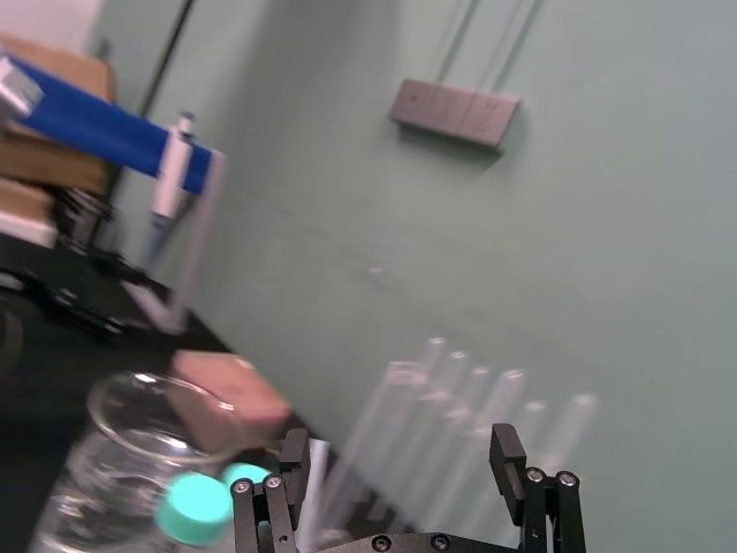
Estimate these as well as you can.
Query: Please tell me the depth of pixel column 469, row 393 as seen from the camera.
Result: Approximately 0.340 m
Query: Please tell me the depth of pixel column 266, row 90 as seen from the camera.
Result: Approximately 1.242 m
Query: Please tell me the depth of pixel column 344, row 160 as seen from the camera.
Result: Approximately 1.024 m
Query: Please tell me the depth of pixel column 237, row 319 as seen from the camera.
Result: Approximately 1.153 m
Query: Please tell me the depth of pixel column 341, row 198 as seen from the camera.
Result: Approximately 1.012 m
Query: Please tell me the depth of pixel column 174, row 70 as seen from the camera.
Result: Approximately 1.581 m
